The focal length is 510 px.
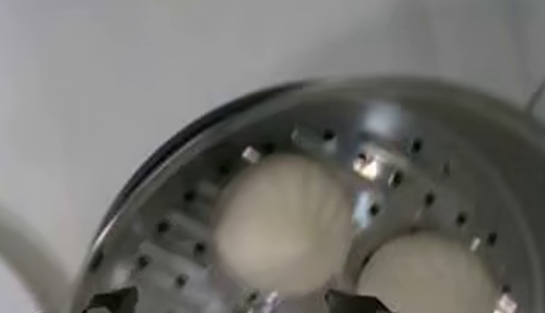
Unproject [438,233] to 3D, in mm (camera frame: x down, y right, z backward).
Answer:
(46, 96, -310)

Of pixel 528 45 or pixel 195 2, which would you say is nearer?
pixel 195 2

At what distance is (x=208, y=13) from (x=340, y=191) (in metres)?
0.236

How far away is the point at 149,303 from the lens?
27.9cm

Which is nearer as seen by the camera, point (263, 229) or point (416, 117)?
point (263, 229)

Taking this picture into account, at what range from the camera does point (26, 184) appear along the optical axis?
39.7cm

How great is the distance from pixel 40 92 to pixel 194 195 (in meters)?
0.203

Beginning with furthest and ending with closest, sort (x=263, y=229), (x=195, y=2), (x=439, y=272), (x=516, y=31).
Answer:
(x=516, y=31)
(x=195, y=2)
(x=439, y=272)
(x=263, y=229)

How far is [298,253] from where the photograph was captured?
245 millimetres

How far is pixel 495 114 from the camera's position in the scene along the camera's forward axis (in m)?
0.245

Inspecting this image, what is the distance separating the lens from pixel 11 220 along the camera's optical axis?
1.293ft

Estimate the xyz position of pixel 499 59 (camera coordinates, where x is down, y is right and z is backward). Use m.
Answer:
(-0.091, 0.212, -0.514)

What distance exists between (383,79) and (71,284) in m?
0.316

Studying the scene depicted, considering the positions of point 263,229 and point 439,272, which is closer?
point 263,229

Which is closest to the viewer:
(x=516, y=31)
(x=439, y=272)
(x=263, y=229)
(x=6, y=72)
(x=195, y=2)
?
(x=263, y=229)

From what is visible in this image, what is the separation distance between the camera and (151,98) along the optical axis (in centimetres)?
42.4

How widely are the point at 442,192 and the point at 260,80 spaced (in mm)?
196

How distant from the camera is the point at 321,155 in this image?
11.60 inches

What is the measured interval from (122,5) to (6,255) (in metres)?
0.228

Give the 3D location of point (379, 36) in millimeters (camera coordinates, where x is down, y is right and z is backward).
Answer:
(-108, 95, -480)

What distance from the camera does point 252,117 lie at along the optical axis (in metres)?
0.257

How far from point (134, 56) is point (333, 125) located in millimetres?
206

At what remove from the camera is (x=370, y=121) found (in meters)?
0.298
